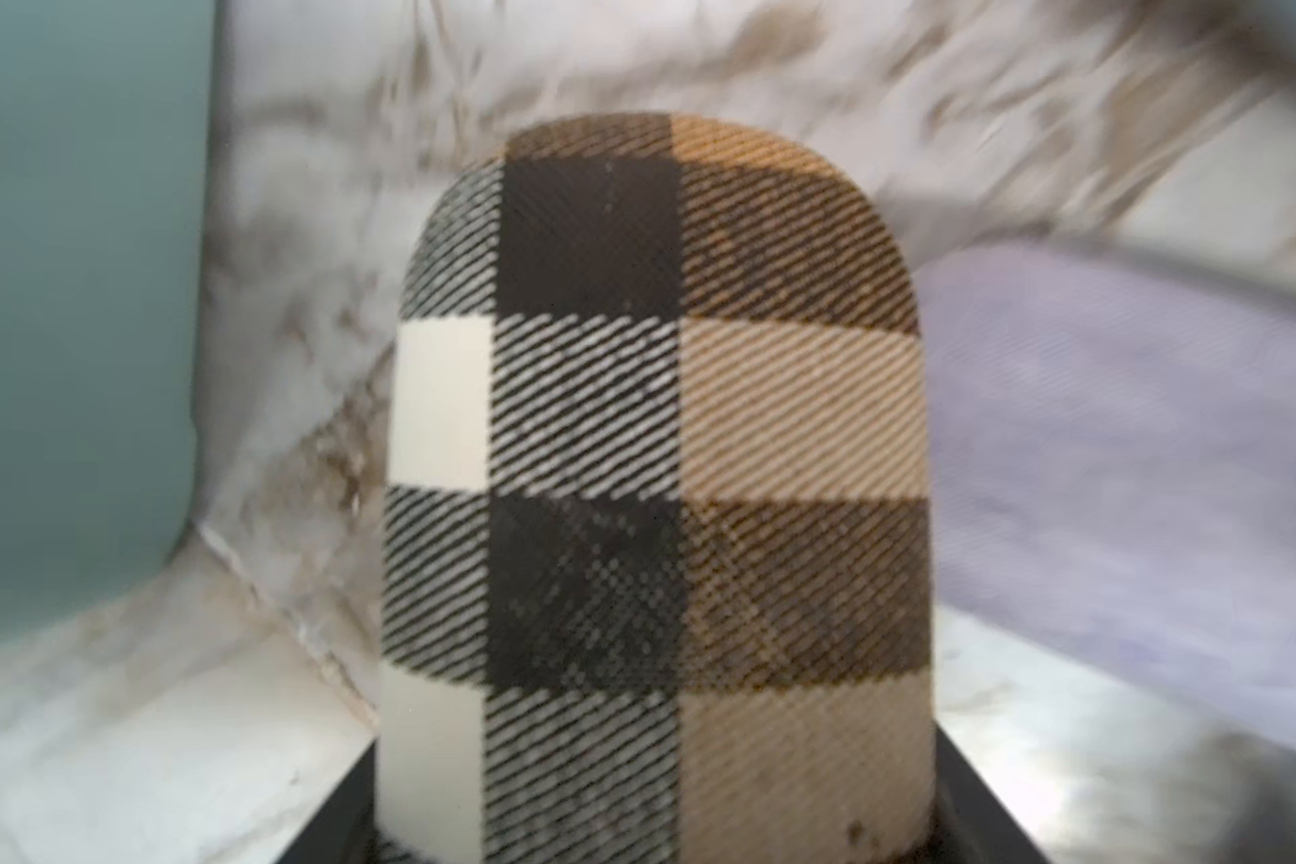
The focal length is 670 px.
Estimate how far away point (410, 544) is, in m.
0.066
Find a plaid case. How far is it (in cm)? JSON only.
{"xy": [657, 686], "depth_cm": 6.0}
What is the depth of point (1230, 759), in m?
0.127
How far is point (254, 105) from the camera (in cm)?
15.9
